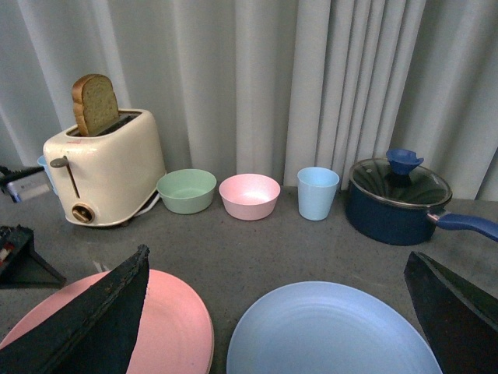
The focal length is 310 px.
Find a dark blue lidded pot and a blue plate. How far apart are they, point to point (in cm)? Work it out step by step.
Dark blue lidded pot: at (398, 199), depth ≈ 48.4 cm
Blue plate: at (334, 331), depth ≈ 37.9 cm
Offset in the image plane ≈ 20.6 cm
Depth offset = 48.4 - 37.9 = 10.5 cm
Straight-line distance = √(offset in the image plane² + depth offset²) = √(20.6² + 10.5²) = 23.1 cm
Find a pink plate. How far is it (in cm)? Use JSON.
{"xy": [167, 323], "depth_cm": 37.6}
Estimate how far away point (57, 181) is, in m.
0.495
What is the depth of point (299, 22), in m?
0.512
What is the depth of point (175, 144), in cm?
70.7
